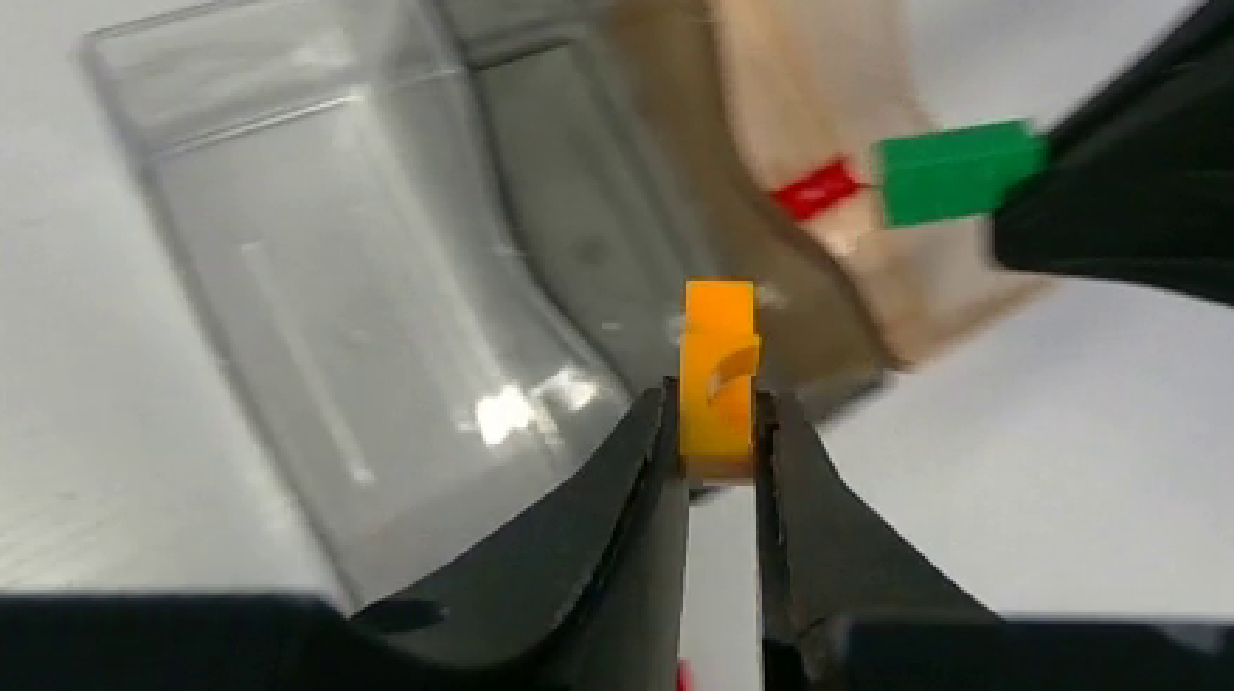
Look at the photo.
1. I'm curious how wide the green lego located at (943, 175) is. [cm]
about 1.7 cm
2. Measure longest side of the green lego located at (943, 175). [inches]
about 1.3 in
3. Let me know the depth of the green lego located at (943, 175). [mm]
about 217 mm
